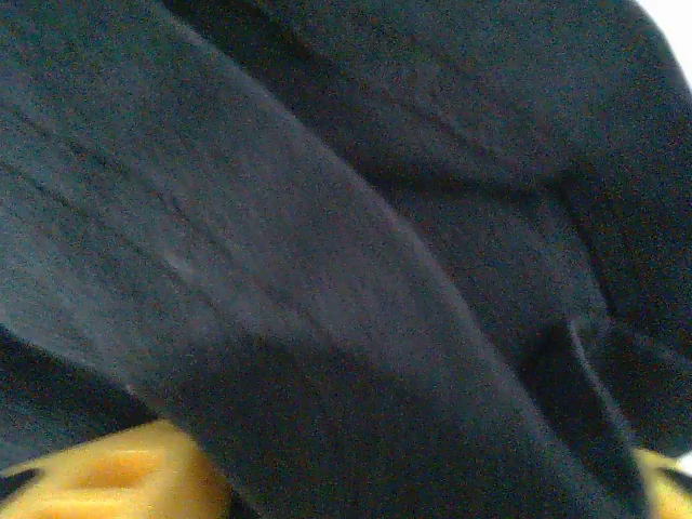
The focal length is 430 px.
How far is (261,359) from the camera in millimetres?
60

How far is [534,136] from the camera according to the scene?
8.7 centimetres

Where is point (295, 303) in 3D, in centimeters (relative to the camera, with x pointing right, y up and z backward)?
(-0.7, -0.6, -6.1)

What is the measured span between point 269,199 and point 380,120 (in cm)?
3.3

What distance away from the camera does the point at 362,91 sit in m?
0.08

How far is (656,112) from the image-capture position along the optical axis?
0.278 feet

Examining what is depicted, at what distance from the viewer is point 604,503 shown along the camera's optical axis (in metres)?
0.06

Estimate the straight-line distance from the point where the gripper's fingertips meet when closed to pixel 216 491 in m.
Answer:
0.03

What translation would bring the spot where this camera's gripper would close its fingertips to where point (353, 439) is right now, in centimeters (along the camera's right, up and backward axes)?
(0.0, 1.1, 3.4)

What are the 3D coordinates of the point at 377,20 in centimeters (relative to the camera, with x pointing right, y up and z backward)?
(0.6, 4.7, -8.1)

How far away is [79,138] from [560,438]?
91 millimetres

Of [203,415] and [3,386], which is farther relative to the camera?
[3,386]

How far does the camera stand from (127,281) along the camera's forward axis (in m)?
0.06

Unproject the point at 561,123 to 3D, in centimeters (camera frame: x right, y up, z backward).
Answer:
(4.4, 2.9, -8.7)

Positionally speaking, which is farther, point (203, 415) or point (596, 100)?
point (596, 100)

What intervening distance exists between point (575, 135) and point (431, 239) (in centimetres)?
3.7

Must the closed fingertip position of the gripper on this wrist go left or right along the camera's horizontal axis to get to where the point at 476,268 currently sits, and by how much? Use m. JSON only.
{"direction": "right", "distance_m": 0.026}

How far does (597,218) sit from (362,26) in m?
0.06

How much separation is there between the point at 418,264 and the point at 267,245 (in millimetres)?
23

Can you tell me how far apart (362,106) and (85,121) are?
47mm

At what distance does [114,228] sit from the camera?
60 millimetres

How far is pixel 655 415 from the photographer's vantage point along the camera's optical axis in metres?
0.09

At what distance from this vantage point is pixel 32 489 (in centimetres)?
5.9
